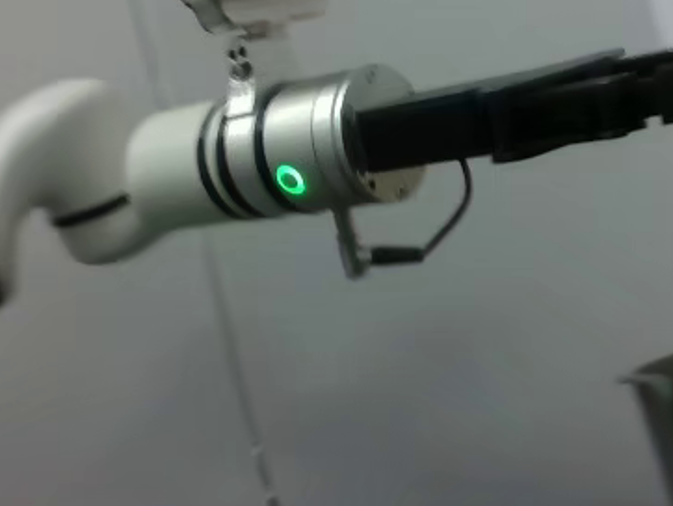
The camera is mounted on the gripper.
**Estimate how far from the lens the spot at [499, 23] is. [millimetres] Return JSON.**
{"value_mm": 867}

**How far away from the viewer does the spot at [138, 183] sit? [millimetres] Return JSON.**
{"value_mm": 529}

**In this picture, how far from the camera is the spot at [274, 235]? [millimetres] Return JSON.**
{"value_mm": 808}

